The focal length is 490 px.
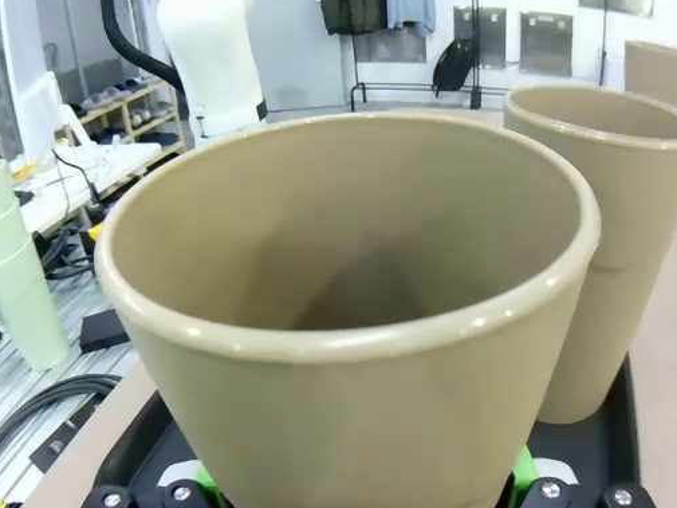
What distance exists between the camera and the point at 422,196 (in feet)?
0.371

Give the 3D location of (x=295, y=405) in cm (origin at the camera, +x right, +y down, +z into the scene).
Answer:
(-0.5, 1.8, 5.5)

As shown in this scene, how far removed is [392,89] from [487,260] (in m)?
4.090

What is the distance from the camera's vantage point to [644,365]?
25.7cm

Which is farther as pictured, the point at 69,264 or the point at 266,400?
the point at 69,264

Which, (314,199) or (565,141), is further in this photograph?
(565,141)

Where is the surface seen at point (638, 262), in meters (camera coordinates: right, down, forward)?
(0.117, 0.001, 0.165)

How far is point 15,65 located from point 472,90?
3.560 meters

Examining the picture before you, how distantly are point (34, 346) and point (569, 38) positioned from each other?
388.7cm

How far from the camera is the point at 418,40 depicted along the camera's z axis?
11.970ft

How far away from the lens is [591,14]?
305.2cm

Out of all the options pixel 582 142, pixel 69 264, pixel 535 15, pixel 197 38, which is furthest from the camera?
pixel 535 15

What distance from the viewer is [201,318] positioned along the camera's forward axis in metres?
0.105

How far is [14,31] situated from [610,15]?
3800 mm

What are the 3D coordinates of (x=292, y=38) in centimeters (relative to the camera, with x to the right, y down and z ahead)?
(-39.8, -183.6, 386.0)

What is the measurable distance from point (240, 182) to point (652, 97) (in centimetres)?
51.9

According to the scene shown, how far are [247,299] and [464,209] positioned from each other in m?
0.056

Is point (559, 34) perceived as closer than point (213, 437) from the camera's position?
No

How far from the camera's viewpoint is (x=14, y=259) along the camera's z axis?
44.6 cm

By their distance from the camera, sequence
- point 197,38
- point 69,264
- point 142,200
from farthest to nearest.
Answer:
point 69,264, point 197,38, point 142,200

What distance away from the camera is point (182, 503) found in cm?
8.9

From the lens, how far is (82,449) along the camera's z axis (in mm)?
244

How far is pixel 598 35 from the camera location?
3123mm
